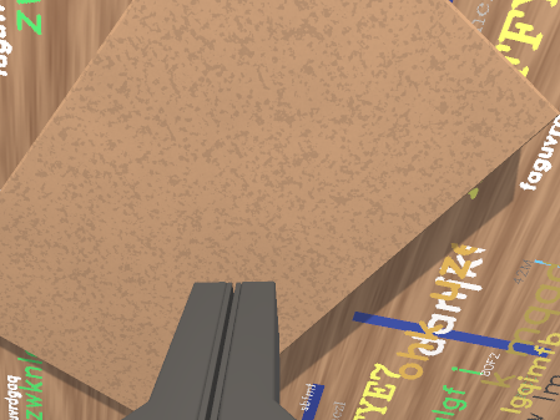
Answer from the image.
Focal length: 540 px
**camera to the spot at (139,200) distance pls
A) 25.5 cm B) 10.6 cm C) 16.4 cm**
C)

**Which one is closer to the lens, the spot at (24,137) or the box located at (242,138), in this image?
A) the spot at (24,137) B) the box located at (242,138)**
B)

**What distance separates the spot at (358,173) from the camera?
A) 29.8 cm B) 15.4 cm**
B)

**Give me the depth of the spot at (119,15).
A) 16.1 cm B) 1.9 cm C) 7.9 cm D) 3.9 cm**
A)

